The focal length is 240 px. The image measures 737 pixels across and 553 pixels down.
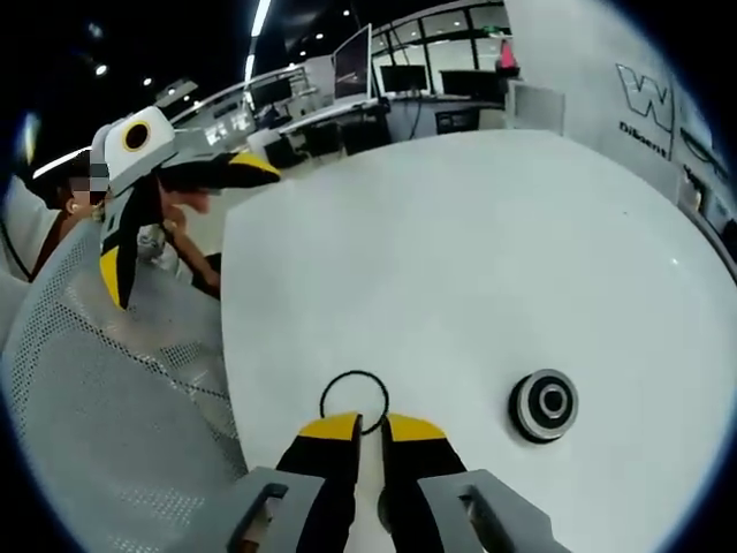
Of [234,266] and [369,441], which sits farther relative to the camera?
[234,266]

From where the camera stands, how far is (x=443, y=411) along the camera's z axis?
125 millimetres

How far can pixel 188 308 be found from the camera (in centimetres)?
19.2

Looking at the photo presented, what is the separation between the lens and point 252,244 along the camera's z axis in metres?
0.285

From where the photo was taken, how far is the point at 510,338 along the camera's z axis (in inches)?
5.77

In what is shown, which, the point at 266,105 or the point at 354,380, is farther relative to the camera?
the point at 266,105

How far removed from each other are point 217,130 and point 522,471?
5.879 m

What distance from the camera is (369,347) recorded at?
163 mm

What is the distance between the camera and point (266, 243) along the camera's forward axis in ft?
0.914

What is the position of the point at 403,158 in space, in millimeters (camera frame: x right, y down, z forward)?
(62, -260, 409)

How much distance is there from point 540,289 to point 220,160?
0.929ft

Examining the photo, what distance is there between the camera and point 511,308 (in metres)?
0.162

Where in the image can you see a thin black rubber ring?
(355,372)

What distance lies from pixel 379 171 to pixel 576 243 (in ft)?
1.047

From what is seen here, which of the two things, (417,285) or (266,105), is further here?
(266,105)

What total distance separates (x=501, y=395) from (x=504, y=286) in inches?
3.59

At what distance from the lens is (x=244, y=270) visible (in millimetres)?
251

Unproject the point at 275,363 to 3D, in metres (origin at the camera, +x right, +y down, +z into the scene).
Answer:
(-0.070, 0.050, 0.165)
